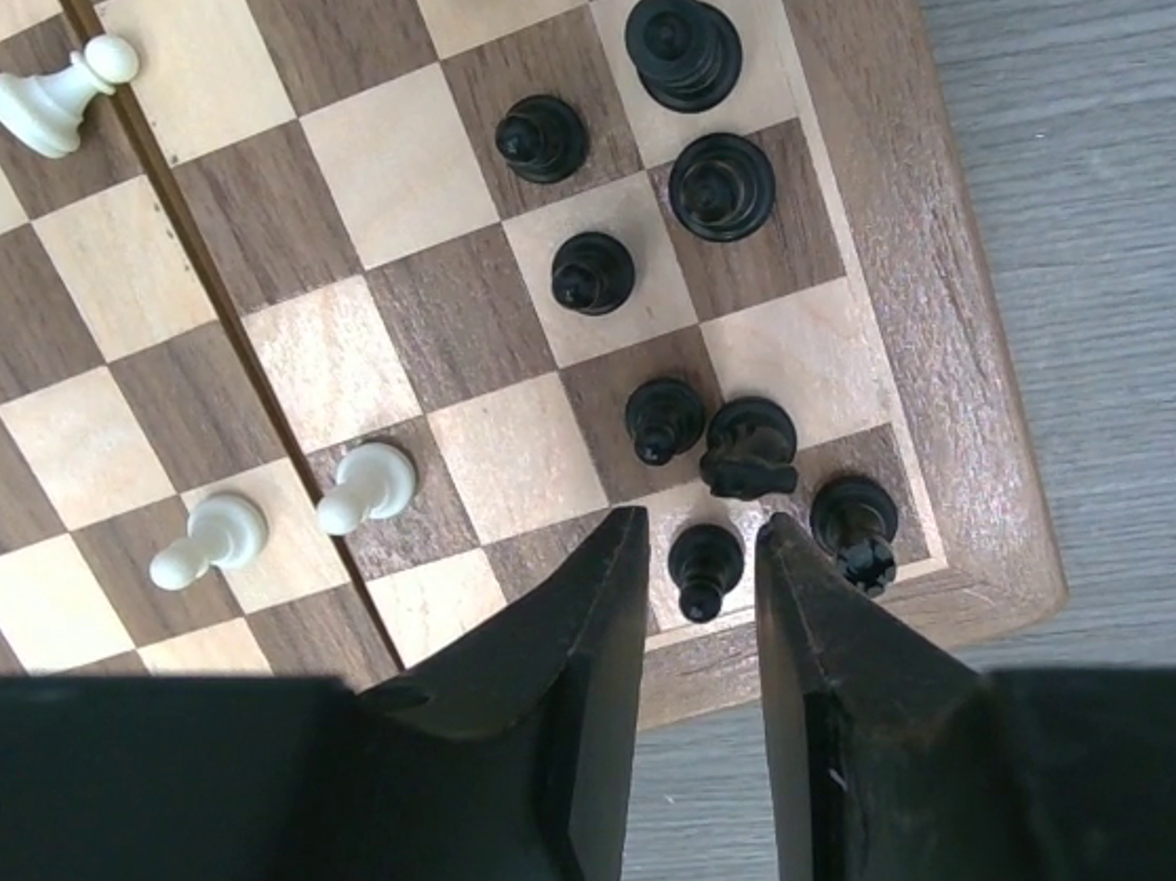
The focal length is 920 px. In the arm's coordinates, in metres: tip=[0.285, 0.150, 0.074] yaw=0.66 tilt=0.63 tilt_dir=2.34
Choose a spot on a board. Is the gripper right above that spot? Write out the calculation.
Board: at (45, 401)
Where the gripper would land: (706, 485)
Gap right in the picture: about -0.141 m
Gap up in the picture: about 0.012 m
Picture right, in the arm's axes = (cos(yaw), sin(yaw)) = (cos(0.66), sin(0.66)) = (0.790, 0.613)
Picture up, in the arm's axes = (-sin(yaw), cos(yaw)) = (-0.613, 0.790)
Move = gap right * picture right + gap up * picture up = -0.141 * (0.790, 0.613) + 0.012 * (-0.613, 0.790) = (-0.119, -0.077) m
Goal = tip + move = (0.285, 0.150) + (-0.119, -0.077) = (0.166, 0.073) m
Length of the move = sqrt((-0.119)^2 + (-0.077)^2) = 0.142 m
Lined up (within 0.02 m)? 0.142 >= 0.02, so no
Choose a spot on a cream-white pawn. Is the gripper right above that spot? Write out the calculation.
Cream-white pawn: at (374, 475)
Where the gripper would land: (706, 485)
Gap right in the picture: about -0.067 m
Gap up in the picture: about -0.001 m
Picture right, in the arm's axes = (cos(yaw), sin(yaw)) = (cos(0.66), sin(0.66)) = (0.790, 0.613)
Picture up, in the arm's axes = (-sin(yaw), cos(yaw)) = (-0.613, 0.790)
Move = gap right * picture right + gap up * picture up = -0.067 * (0.790, 0.613) + (-0.001) * (-0.613, 0.790) = (-0.052, -0.042) m
Goal = tip + move = (0.285, 0.150) + (-0.052, -0.042) = (0.233, 0.108) m
Length of the move = sqrt((-0.052)^2 + (-0.042)^2) = 0.067 m
Lined up (within 0.02 m)? 0.067 >= 0.02, so no
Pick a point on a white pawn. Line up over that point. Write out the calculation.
White pawn: at (38, 102)
Where the gripper would land: (706, 485)
Gap right in the picture: about -0.119 m
Gap up in the picture: about 0.071 m
Picture right, in the arm's axes = (cos(yaw), sin(yaw)) = (cos(0.66), sin(0.66)) = (0.790, 0.613)
Picture up, in the arm's axes = (-sin(yaw), cos(yaw)) = (-0.613, 0.790)
Move = gap right * picture right + gap up * picture up = -0.119 * (0.790, 0.613) + 0.071 * (-0.613, 0.790) = (-0.138, -0.017) m
Goal = tip + move = (0.285, 0.150) + (-0.138, -0.017) = (0.147, 0.133) m
Length of the move = sqrt((-0.138)^2 + (-0.017)^2) = 0.139 m
Already lined up (within 0.02 m)? 0.139 >= 0.02, so no
